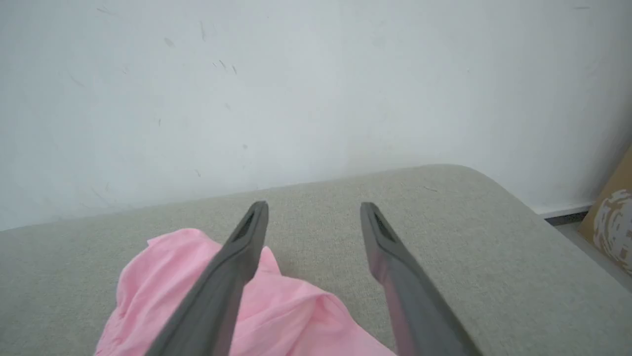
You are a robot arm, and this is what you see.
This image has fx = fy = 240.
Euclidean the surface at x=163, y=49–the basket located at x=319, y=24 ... no basket in view
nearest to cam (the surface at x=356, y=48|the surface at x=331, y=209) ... the surface at x=331, y=209
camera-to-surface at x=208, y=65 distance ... 44.0 cm
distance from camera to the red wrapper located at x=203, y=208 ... not in this picture
